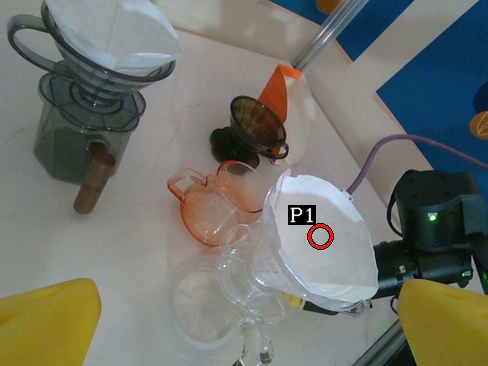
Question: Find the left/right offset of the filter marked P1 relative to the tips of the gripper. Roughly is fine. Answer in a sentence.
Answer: The horizontal offset in the image from the tool tip to the filter marked P1 is 6 cm right.

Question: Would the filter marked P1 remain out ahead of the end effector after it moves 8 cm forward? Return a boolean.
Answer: true

